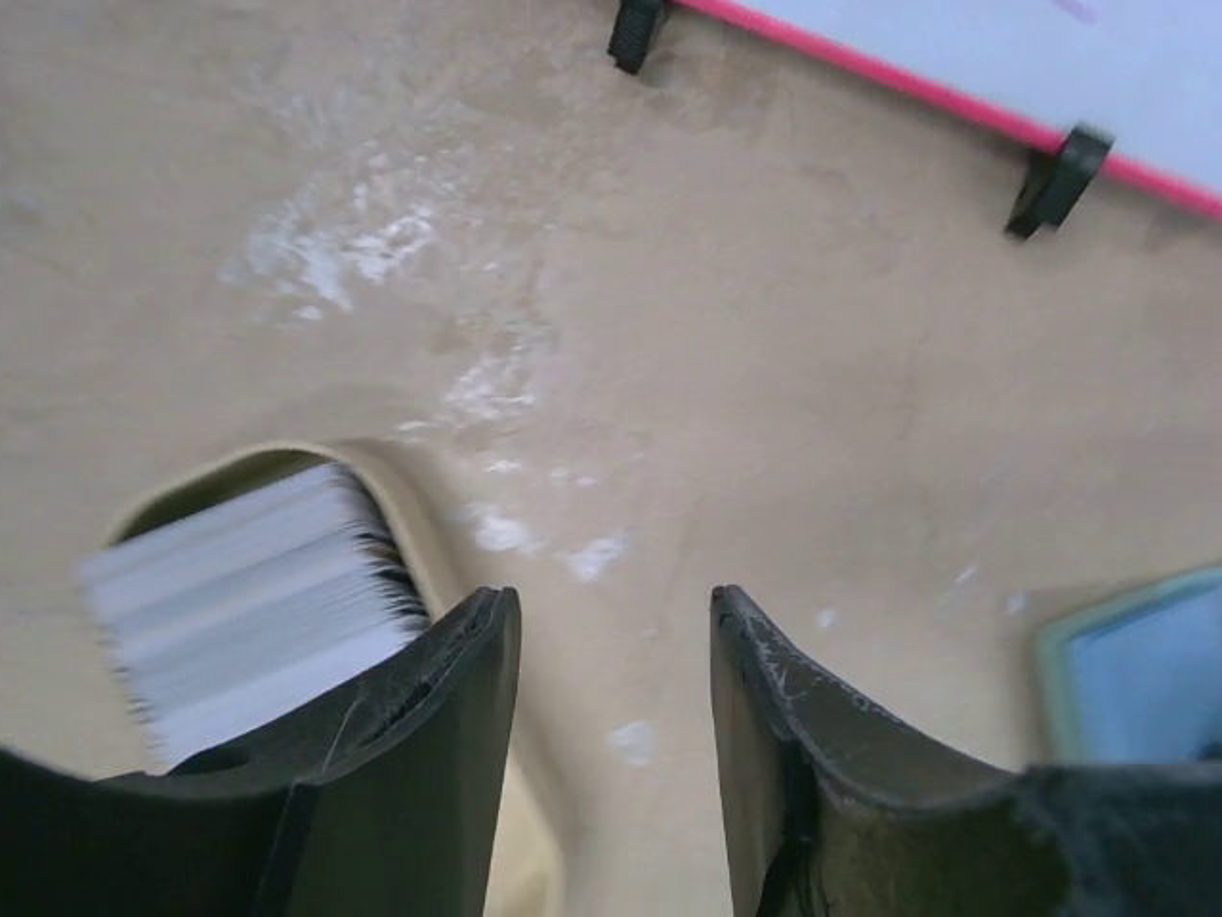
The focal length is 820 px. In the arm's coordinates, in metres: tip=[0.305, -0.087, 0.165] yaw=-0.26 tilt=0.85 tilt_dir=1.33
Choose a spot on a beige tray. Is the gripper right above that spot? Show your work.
Beige tray: at (527, 858)
Spot straight below the gripper: (639, 545)
Error right in the picture ≈ -0.040 m
Error up in the picture ≈ -0.115 m
Picture right, in the arm's axes = (cos(yaw), sin(yaw)) = (cos(-0.26), sin(-0.26)) = (0.966, -0.257)
Picture up, in the arm's axes = (-sin(yaw), cos(yaw)) = (0.257, 0.966)
Move = error right × picture right + error up × picture up = -0.040 × (0.966, -0.257) + (-0.115) × (0.257, 0.966) = (-0.068, -0.101) m
Goal = tip + move = (0.305, -0.087) + (-0.068, -0.101) = (0.237, -0.188) m
Length of the move = √((-0.068)² + (-0.101)²) = 0.122 m
Lined up (within 0.02 m)? 0.122 ≥ 0.02, so no
